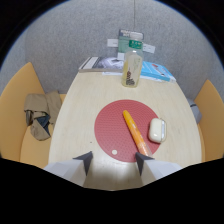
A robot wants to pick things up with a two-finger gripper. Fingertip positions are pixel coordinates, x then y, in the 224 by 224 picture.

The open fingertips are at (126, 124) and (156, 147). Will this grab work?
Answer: No

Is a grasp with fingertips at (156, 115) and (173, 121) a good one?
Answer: No

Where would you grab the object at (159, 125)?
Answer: [[142, 133], [167, 135]]

